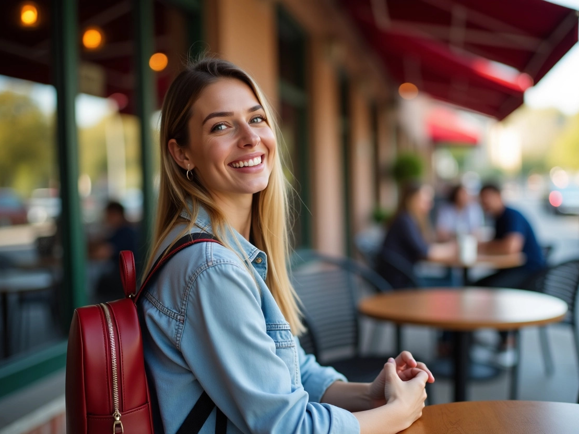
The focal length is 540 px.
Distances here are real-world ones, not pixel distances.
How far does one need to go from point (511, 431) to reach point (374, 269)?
11.4ft

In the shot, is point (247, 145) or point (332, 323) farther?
point (332, 323)

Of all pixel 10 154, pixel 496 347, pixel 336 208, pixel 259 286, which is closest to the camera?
pixel 259 286

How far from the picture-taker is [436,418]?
1.28 m

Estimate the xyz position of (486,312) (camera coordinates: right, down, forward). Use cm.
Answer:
(91, 44, 250)

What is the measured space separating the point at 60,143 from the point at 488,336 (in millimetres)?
4342

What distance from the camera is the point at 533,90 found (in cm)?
549

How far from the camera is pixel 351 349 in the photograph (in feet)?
15.0

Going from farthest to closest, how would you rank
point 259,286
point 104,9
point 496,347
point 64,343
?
point 496,347 → point 104,9 → point 64,343 → point 259,286

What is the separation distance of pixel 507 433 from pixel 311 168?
206 inches

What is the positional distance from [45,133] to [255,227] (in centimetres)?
634

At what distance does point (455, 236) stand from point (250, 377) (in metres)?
6.03

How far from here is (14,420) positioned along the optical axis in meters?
1.96

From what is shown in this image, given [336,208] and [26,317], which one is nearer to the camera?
[26,317]

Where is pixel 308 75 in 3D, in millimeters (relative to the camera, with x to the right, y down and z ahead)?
(226, -1653, 6333)

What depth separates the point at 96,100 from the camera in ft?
27.9

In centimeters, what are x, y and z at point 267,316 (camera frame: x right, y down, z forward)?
(-5, 22, 120)

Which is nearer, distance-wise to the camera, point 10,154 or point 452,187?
point 10,154

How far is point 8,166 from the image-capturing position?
610cm

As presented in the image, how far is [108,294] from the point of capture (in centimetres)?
481

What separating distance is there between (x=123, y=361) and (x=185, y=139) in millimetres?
572

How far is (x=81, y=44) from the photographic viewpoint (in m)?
4.78

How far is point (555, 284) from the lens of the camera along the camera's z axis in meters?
3.60
